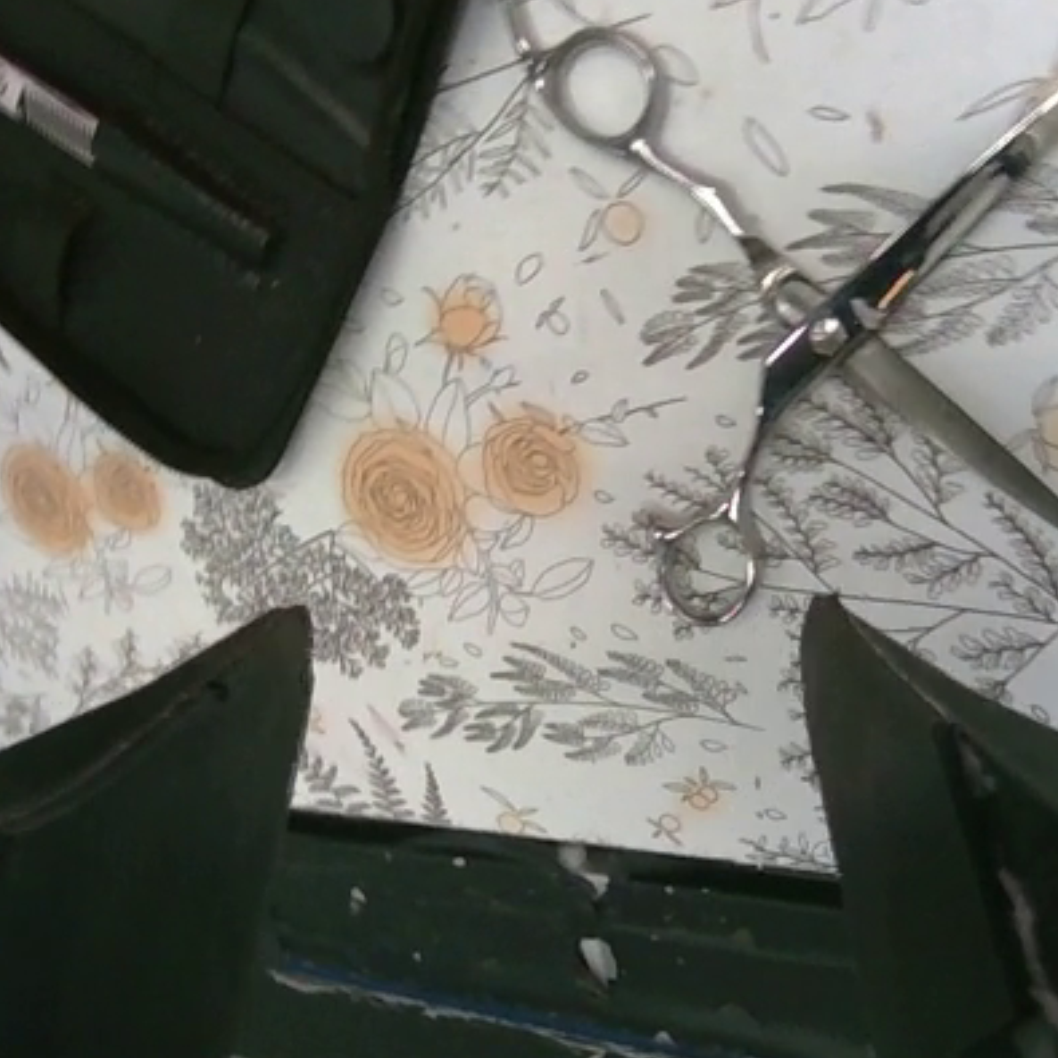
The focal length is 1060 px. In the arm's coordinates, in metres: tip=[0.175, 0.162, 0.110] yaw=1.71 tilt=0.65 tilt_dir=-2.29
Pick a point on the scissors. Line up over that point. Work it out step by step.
Scissors: at (828, 325)
Where the gripper would land: (761, 430)
Gap right in the image: about 0.013 m
Gap up in the image: about 0.024 m
Image right, in the arm's axes = (cos(yaw), sin(yaw)) = (cos(1.71), sin(1.71)) = (-0.139, 0.990)
Image up, in the arm's axes = (-sin(yaw), cos(yaw)) = (-0.990, -0.139)
Move = gap right * image right + gap up * image up = 0.013 * (-0.139, 0.990) + 0.024 * (-0.990, -0.139) = (-0.026, 0.010) m
Target = tip + move = (0.175, 0.162) + (-0.026, 0.010) = (0.149, 0.172) m
Length of the move = sqrt((-0.026)^2 + 0.010^2) = 0.028 m
Already lined up (within 0.02 m)? 0.028 >= 0.02, so no
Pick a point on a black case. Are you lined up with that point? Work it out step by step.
Black case: at (247, 4)
Where the gripper would land: (761, 430)
Gap right in the image: about -0.123 m
Gap up in the image: about 0.087 m
Image right, in the arm's axes = (cos(yaw), sin(yaw)) = (cos(1.71), sin(1.71)) = (-0.139, 0.990)
Image up, in the arm's axes = (-sin(yaw), cos(yaw)) = (-0.990, -0.139)
Move = gap right * image right + gap up * image up = -0.123 * (-0.139, 0.990) + 0.087 * (-0.990, -0.139) = (-0.069, -0.134) m
Target = tip + move = (0.175, 0.162) + (-0.069, -0.134) = (0.106, 0.028) m
Length of the move = sqrt((-0.069)^2 + (-0.134)^2) = 0.151 m
Lined up (within 0.02 m)? 0.151 >= 0.02, so no
